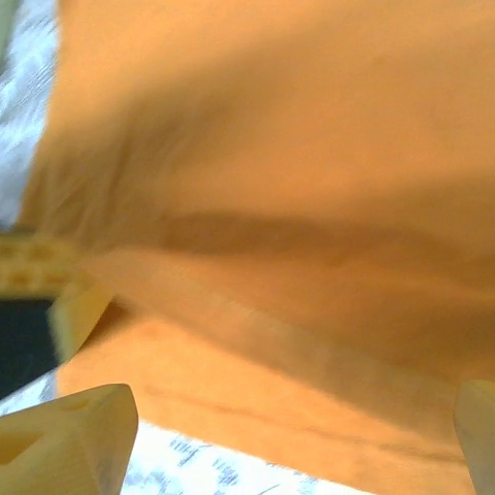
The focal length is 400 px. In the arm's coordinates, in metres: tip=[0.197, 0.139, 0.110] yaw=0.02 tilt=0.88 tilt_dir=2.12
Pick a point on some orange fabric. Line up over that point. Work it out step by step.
Orange fabric: pixel (385, 174)
Spot straight below the gripper: (412, 383)
Offset right in the image ≈ -0.002 m
Offset up in the image ≈ 0.099 m
Image right, in the arm's axes = (cos(yaw), sin(yaw)) = (cos(0.02), sin(0.02)) = (1.000, 0.020)
Image up, in the arm's axes = (-sin(yaw), cos(yaw)) = (-0.020, 1.000)
Move = offset right × image right + offset up × image up = -0.002 × (1.000, 0.020) + 0.099 × (-0.020, 1.000) = (-0.004, 0.099) m
New position = tip + move = (0.197, 0.139) + (-0.004, 0.099) = (0.193, 0.238) m
Distance to move = √((-0.004)² + 0.099²) = 0.099 m
Lined up before moving (within 0.02 m)? 0.099 ≥ 0.02, so no
